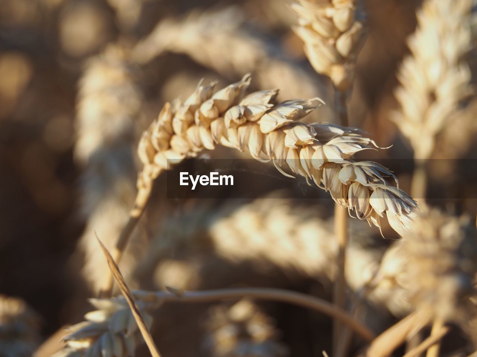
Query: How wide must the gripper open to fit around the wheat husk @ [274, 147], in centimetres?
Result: I'd say 1.7 cm.
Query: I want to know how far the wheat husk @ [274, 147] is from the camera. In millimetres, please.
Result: 170 mm, roughly.
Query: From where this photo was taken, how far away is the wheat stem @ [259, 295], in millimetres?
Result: It's 195 mm away.
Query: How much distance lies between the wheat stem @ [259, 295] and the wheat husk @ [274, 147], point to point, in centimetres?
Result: Somewhere around 5.2 cm.
